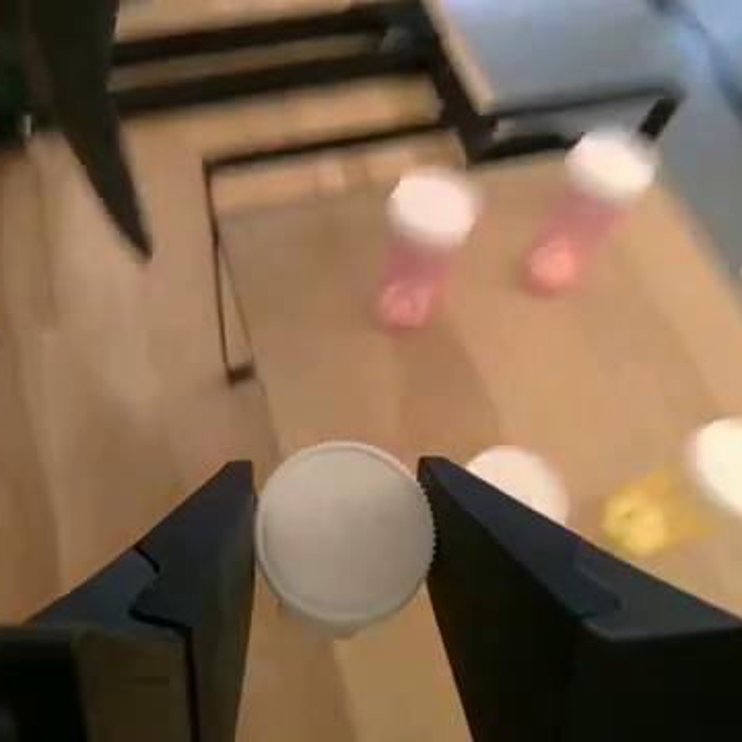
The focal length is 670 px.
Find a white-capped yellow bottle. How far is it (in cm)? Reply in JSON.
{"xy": [732, 483], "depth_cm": 16.1}
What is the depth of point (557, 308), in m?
0.262
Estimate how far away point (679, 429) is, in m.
0.241
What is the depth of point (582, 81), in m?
1.745
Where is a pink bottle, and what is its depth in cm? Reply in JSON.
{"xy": [613, 155], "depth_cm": 21.8}
